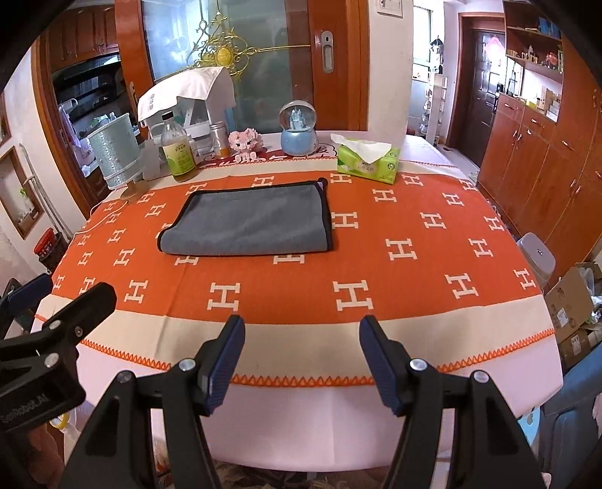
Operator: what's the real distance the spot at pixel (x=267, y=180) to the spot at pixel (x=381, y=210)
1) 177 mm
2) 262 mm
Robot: 2
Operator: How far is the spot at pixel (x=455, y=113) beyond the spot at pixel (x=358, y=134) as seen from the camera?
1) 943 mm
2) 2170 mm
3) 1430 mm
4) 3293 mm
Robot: 3
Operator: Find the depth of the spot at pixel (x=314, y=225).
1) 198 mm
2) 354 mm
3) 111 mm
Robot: 2
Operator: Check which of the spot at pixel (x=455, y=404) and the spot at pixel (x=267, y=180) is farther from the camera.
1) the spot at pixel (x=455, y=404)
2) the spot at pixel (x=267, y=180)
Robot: 2
